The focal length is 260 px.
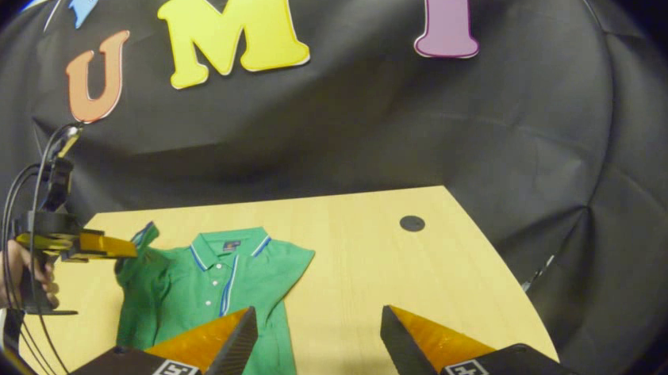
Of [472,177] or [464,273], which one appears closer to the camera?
[464,273]

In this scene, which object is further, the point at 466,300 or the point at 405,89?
the point at 405,89

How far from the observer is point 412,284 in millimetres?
368

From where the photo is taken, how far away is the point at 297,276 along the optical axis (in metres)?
0.39

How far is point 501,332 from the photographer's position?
0.25 metres

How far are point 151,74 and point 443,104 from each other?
2.338 feet

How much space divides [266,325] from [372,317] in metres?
0.15

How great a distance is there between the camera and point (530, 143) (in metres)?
0.47

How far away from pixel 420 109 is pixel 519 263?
54.9cm

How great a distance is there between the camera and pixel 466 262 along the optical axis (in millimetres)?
397

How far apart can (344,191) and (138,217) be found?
1.987 ft

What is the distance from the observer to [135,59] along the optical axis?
0.42m

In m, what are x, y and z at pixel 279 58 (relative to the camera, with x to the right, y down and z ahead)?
(-0.109, -0.312, 0.462)

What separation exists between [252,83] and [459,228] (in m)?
0.57

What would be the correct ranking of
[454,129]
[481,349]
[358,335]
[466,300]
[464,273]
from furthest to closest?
[454,129] > [464,273] > [466,300] > [358,335] > [481,349]

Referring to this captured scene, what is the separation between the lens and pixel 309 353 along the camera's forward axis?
0.867 feet

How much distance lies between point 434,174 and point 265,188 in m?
0.45

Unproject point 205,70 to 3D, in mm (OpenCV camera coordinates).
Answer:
(-287, -312, 468)

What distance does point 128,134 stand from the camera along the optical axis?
53.1 cm

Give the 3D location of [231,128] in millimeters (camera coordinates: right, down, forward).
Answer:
(-242, -165, 556)

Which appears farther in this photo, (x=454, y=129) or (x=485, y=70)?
(x=454, y=129)

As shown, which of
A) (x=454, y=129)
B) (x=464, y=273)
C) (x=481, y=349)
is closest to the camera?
(x=481, y=349)

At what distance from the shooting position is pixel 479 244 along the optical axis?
43.5cm
